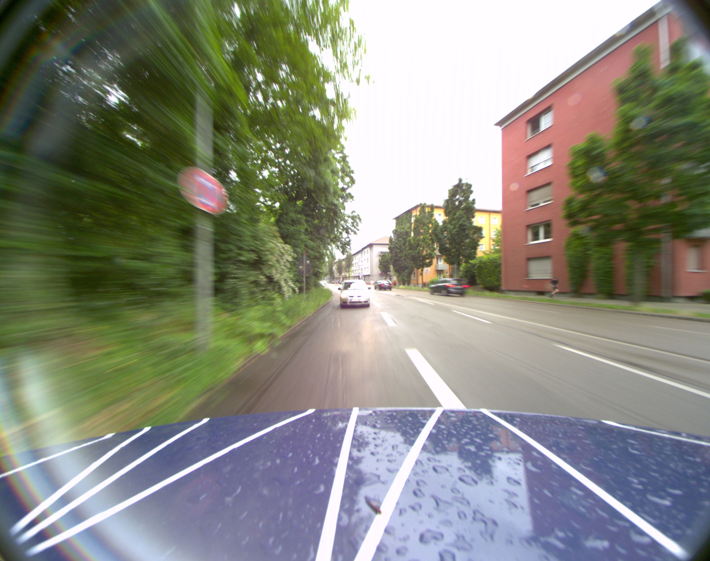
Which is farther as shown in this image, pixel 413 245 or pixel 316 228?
pixel 413 245

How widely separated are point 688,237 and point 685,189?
280cm

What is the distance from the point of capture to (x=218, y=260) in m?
7.58

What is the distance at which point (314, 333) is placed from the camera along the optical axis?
795cm

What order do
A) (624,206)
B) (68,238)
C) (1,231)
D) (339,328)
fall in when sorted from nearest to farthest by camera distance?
1. (1,231)
2. (68,238)
3. (339,328)
4. (624,206)

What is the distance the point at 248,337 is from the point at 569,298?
801 inches

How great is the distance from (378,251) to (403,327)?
72061mm

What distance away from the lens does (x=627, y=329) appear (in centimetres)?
742

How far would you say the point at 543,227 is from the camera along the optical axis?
19.0 meters

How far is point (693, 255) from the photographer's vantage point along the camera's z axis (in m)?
13.0

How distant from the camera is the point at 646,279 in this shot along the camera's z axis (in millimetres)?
13279

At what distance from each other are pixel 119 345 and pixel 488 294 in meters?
22.4

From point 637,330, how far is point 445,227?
20.1m

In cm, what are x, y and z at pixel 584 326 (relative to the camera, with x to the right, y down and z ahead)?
(731, 137, 798)

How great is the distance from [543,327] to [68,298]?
11.0m

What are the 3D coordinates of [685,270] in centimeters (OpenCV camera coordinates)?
(1653, -63, 1251)

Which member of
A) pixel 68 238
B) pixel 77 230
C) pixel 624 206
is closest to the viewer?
pixel 68 238

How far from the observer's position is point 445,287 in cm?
2161

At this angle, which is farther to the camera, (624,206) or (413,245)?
(413,245)

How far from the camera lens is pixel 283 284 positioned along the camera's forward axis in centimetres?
1218

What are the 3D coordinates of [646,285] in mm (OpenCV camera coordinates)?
(15524, 111, 13320)

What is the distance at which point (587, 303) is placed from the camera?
14.0 m

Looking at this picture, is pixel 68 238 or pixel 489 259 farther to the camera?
pixel 489 259
